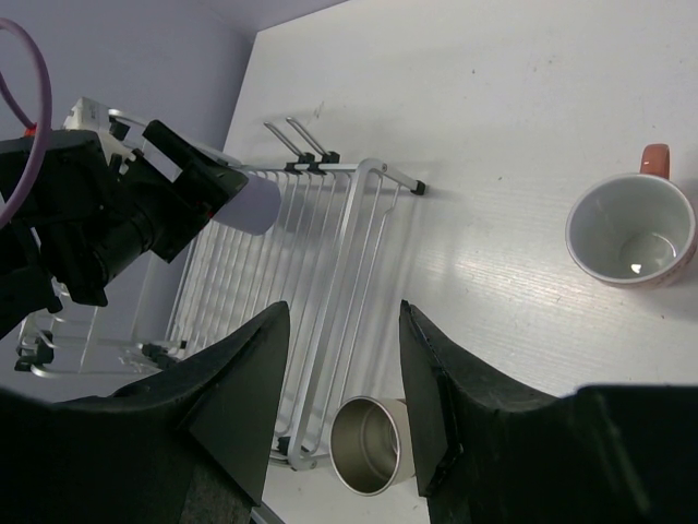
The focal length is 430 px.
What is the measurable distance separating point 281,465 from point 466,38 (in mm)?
489

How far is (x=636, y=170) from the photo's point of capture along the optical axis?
1.103 ft

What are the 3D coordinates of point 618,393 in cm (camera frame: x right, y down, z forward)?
(2.1, 1.1, 3.3)

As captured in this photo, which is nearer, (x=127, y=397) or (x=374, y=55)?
(x=127, y=397)

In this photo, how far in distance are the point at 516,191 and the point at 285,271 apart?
32.8 centimetres

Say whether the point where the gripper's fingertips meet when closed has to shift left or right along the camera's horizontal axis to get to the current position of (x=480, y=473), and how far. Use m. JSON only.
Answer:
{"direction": "right", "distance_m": 0.022}

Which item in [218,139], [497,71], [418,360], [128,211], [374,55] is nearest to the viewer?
[418,360]

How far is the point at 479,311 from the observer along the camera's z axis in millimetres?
399

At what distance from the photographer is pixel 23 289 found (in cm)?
29.7

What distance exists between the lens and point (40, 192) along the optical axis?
296mm

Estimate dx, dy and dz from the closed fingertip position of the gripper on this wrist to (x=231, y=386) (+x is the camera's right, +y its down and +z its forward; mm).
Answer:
(-20, 7, -64)

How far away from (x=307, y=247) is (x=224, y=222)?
4.38 inches

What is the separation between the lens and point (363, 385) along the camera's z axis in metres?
0.469

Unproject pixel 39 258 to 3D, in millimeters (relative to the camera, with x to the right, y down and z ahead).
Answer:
(-229, -1, 305)

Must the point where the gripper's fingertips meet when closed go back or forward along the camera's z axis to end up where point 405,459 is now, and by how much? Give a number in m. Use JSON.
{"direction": "forward", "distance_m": 0.189}

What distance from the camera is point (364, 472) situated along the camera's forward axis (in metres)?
0.384

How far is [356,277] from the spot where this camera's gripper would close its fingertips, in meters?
0.358

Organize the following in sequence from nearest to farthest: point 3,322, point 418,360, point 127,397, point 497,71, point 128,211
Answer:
point 127,397
point 418,360
point 3,322
point 128,211
point 497,71

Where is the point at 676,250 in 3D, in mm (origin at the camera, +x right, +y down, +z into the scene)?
(228, -6, 303)

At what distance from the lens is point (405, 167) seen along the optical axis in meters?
0.494

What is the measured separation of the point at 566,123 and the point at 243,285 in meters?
0.482

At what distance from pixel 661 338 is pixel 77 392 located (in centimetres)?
82.1

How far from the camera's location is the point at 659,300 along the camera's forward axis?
0.309m

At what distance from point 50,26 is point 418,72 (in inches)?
21.46

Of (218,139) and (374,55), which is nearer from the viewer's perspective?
(374,55)

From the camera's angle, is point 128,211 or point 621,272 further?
point 128,211

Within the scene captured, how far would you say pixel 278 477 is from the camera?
525mm
